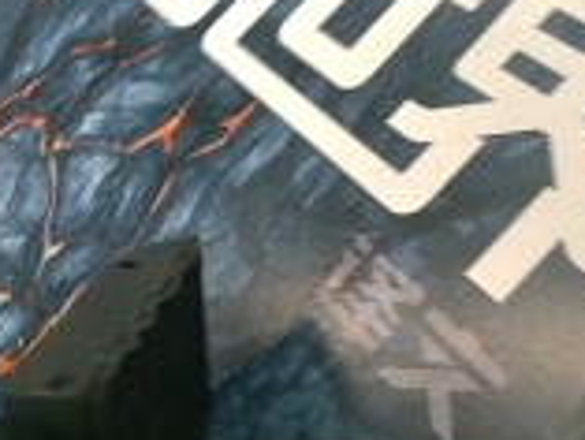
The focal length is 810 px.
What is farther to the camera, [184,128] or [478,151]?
[184,128]

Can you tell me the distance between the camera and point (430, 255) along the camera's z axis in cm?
11.4

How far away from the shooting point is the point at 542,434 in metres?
0.096

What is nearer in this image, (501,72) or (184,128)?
(501,72)

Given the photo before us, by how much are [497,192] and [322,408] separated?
3.9 cm

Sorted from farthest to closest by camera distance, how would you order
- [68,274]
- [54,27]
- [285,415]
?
[54,27] → [68,274] → [285,415]

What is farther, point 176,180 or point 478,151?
point 176,180

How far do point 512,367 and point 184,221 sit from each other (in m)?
0.062

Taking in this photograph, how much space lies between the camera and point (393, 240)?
11.7 cm

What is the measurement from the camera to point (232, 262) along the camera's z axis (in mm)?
129

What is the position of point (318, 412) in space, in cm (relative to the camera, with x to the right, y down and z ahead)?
(0.4, 2.6, 11.1)

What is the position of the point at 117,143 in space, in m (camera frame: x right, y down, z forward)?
(-0.031, -0.014, 0.154)

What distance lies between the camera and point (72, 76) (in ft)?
0.553

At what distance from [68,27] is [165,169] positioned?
0.165 ft

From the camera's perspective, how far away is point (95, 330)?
7.9 cm

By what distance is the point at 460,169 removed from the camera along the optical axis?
117 mm

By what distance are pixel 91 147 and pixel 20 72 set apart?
32 millimetres

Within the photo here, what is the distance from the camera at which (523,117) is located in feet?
0.381

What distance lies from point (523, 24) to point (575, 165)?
0.090 ft

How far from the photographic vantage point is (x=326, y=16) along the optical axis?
0.472 ft

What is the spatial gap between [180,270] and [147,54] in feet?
0.266

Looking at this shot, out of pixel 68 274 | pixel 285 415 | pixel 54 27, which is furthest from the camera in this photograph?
pixel 54 27

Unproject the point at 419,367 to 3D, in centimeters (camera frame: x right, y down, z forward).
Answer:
(1.7, 2.0, 10.7)
